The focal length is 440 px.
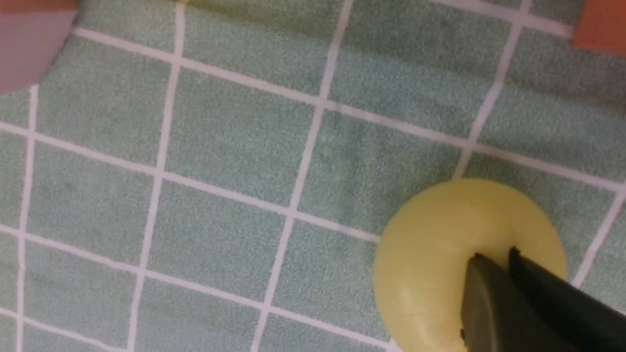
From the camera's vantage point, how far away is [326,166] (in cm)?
14.8

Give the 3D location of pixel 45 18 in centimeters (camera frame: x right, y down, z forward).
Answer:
(-8.0, -4.8, 12.8)

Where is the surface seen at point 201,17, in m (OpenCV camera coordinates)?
(-0.038, -0.053, 0.140)

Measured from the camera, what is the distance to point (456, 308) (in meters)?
0.116

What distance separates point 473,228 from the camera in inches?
4.65

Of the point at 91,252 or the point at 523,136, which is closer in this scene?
the point at 523,136

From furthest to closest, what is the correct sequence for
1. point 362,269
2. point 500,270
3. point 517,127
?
point 362,269 → point 517,127 → point 500,270

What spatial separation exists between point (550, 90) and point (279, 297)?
114mm

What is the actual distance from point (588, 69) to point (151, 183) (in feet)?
0.474

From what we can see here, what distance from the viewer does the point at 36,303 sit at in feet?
0.598

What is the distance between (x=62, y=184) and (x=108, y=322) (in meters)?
0.059

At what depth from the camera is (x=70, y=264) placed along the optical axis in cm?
17.4

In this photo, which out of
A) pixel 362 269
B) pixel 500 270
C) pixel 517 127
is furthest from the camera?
pixel 362 269

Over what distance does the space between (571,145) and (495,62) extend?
0.034 m

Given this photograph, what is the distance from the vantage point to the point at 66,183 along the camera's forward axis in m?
0.164

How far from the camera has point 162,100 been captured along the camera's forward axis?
15.0 cm

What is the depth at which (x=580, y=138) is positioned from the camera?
5.26 inches

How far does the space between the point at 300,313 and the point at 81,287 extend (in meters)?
0.088

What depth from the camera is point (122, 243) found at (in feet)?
0.550

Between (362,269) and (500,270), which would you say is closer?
(500,270)

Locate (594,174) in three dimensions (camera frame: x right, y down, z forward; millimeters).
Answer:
(83, -3, 136)

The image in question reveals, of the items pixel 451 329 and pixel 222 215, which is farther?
pixel 222 215

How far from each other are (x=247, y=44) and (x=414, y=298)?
92 mm
